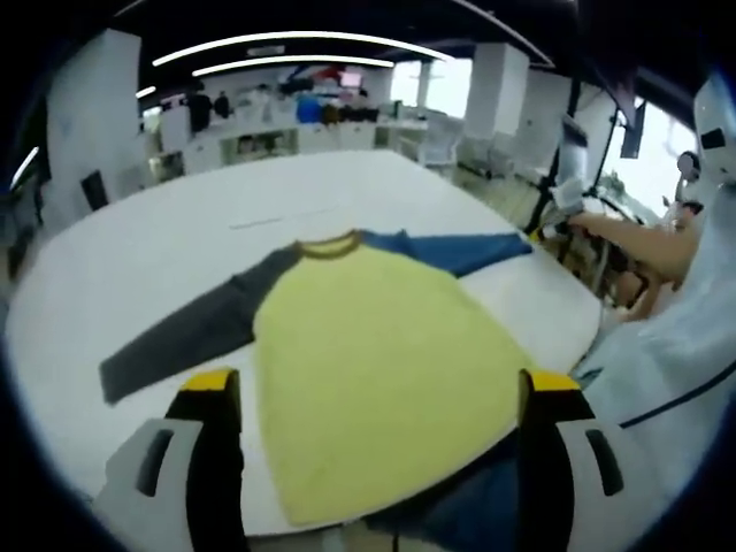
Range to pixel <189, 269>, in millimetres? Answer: 372mm.
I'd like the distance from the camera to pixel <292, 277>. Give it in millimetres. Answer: 386mm.
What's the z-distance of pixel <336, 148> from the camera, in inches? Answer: 86.9in.
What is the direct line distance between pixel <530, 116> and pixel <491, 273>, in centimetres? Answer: 491.9cm.
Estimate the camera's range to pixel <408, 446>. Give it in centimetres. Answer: 20.6cm.
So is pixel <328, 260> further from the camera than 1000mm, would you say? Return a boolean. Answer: False
